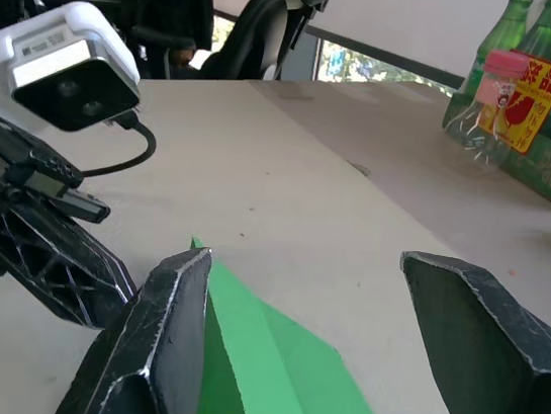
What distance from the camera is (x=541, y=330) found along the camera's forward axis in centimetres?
6.2

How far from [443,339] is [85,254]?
0.415ft

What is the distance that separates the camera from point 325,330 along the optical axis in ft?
0.707

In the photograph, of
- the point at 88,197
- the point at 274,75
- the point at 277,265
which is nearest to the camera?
the point at 88,197

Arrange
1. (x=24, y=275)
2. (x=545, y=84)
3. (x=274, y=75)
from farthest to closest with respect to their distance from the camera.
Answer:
(x=274, y=75) > (x=545, y=84) > (x=24, y=275)

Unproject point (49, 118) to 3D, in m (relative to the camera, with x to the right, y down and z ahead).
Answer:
(-0.093, -0.036, 0.164)

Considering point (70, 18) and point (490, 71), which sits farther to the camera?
point (490, 71)

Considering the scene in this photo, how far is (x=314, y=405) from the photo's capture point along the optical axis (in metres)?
0.186

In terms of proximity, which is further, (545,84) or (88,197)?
(545,84)

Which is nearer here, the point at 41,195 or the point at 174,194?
the point at 41,195

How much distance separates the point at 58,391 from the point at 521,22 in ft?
1.793

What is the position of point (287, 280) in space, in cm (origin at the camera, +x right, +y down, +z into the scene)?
(0.8, 4.7, 25.3)

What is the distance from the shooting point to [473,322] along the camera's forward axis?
70 millimetres

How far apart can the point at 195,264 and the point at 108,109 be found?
0.119m

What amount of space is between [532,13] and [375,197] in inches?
11.88

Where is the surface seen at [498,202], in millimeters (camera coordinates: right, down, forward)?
(230, -4, 399)

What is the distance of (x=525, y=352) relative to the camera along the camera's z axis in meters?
0.059

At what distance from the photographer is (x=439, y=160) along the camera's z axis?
476 mm

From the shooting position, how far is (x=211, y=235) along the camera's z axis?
285 millimetres

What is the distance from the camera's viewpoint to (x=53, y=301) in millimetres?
144

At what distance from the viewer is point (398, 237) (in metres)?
0.314

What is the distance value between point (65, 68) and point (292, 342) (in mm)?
164

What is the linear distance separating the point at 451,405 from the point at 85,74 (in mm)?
165
